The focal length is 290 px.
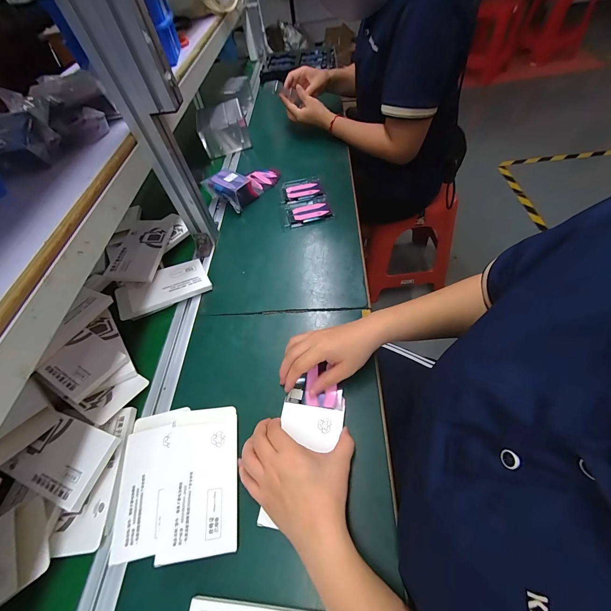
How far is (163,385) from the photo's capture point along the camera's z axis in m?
0.447

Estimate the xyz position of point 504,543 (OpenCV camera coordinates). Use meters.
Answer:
(0.118, 0.141, 0.174)

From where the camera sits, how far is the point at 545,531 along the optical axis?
0.526 ft

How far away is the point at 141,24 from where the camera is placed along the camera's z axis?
33.9cm

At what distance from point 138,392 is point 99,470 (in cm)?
10.5

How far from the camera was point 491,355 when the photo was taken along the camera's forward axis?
0.799 feet

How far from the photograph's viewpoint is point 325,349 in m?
0.388

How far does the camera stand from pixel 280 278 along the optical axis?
1.798 feet

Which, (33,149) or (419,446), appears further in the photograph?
(33,149)

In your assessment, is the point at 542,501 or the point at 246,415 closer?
the point at 542,501

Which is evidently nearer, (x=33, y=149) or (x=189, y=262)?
(x=33, y=149)

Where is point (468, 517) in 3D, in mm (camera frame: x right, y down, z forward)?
(111, 144, 199)

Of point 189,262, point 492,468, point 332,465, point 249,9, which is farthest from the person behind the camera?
point 249,9

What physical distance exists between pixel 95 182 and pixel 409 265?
139.2 centimetres

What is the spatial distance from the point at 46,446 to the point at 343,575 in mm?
383

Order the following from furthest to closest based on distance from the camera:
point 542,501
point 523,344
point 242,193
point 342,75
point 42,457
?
point 342,75
point 242,193
point 42,457
point 523,344
point 542,501

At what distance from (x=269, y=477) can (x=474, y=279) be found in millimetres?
364

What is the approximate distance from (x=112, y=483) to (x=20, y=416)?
15.0cm

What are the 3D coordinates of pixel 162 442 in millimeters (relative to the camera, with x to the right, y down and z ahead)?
(-185, 178, 381)

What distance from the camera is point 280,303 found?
1.674 ft

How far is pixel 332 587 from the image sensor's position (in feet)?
0.834

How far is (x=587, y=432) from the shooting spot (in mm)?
161
